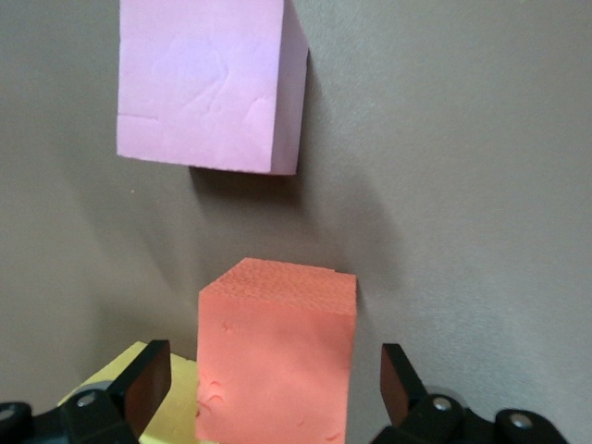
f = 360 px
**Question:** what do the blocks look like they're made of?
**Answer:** Probably foam

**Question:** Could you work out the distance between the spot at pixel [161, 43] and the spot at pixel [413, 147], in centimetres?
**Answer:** 11.7

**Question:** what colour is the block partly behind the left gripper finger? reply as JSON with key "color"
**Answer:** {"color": "yellow"}

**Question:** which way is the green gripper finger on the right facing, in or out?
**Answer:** The gripper finger on the right is black, not green, and its pad faces inward.

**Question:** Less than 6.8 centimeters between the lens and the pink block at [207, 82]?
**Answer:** no

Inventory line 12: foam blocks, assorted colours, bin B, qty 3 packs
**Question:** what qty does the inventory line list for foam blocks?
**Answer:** The inventory line lists 3 packs of foam blocks.

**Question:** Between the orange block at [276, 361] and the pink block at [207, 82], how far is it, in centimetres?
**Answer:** 10.3

